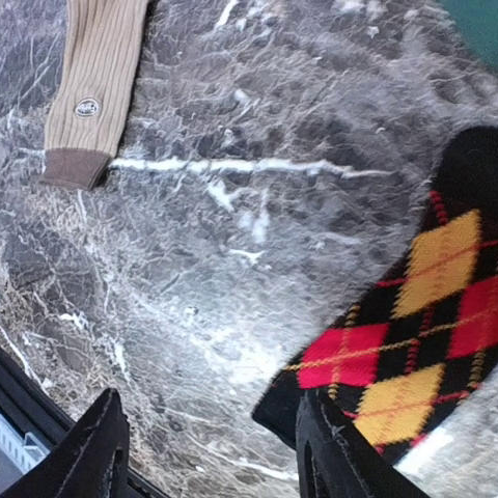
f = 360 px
Suppose a sound pulse were emitted from the camera. Which would it hit sooner, the argyle sock seen at x=419, y=342 or the tan sock seen at x=87, y=116?
The argyle sock
From the camera's view, which side of the tan sock seen at x=87, y=116, right or left, is nearer to the gripper?
Right
If the photo were cut vertically halfway between the tan sock seen at x=87, y=116 and the argyle sock seen at x=419, y=342, would the tan sock seen at x=87, y=116 be on the right or left piece?
Left
If a flash went off at the camera, which object would its light reach last, the tan sock seen at x=87, y=116 or the argyle sock seen at x=419, y=342?
The tan sock
